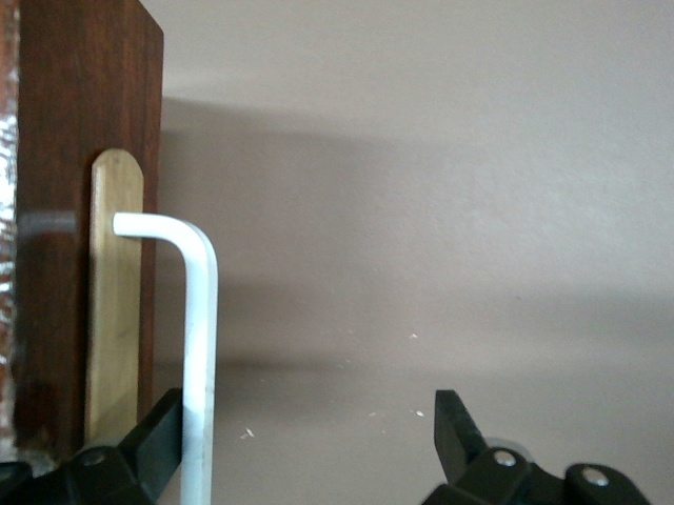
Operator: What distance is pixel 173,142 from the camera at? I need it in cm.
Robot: About 28.5 cm
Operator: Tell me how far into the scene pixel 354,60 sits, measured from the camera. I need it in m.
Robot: About 0.279 m
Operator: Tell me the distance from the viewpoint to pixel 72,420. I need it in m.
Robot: About 0.125 m
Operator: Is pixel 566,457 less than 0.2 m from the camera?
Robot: No
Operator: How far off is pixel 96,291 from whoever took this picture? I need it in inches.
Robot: About 5.3 in
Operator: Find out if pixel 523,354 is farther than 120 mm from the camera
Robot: Yes
